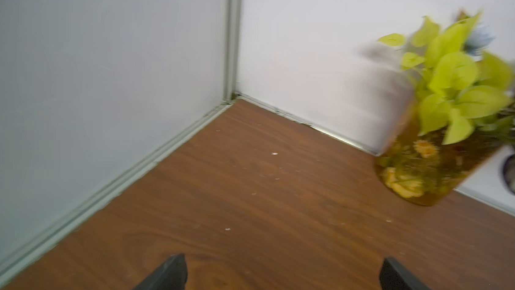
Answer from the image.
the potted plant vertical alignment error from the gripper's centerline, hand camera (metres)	up 0.007
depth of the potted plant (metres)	0.246
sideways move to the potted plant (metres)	right 0.224
